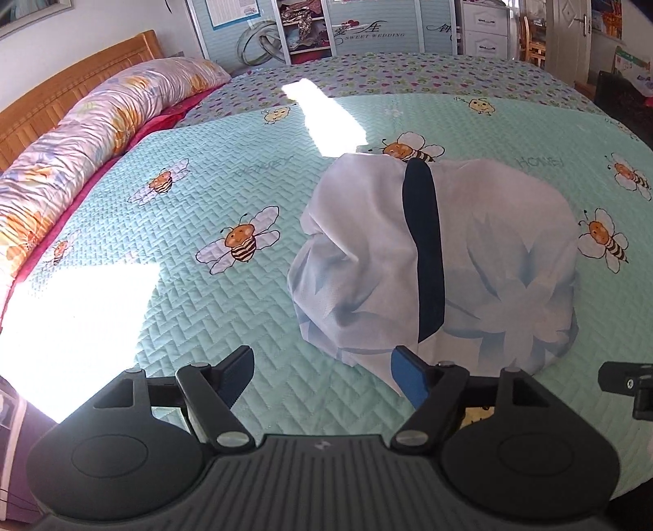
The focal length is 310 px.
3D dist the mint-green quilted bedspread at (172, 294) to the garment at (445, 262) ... 0.36 m.
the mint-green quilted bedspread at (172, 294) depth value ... 0.40 m.
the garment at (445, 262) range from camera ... 0.30 m.
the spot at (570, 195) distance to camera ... 0.38 m.
